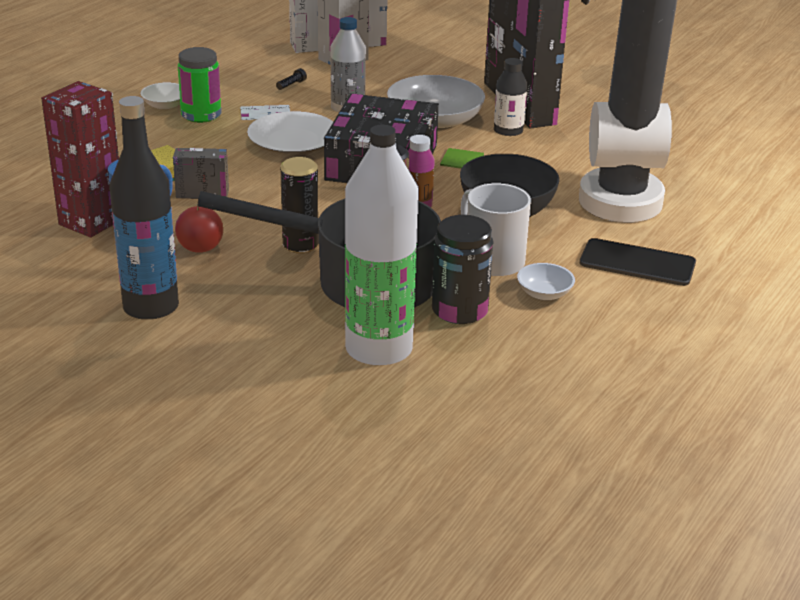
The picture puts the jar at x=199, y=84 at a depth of 7.3 ft.
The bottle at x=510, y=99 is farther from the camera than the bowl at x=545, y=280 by 1.2 ft.
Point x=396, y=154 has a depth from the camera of 5.1 ft.
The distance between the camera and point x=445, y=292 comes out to 5.7 ft.
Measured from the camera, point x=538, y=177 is 6.7 ft away.
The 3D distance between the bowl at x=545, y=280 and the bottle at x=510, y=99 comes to 1.6 ft.
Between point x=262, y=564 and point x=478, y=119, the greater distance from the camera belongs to point x=478, y=119.
